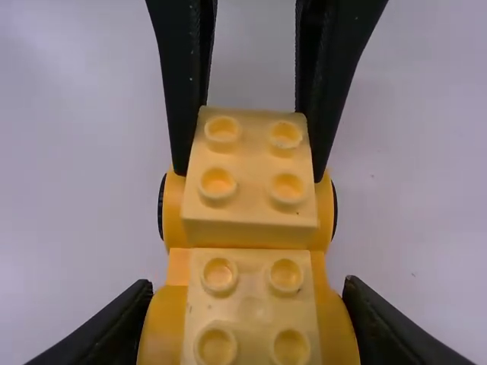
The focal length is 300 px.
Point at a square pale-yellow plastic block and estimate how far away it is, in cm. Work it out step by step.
Location: (251, 307)
Edge pixels: (186, 306), (315, 306)
Apparent span = 315 − 186 = 129 px
Actual span ≈ 3.1 cm
Depth = focal length × actual span / apparent span = 300 × 3.1 / 129 = 7.2 cm
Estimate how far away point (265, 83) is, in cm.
17.2
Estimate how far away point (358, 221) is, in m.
0.13
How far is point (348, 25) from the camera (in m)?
0.07
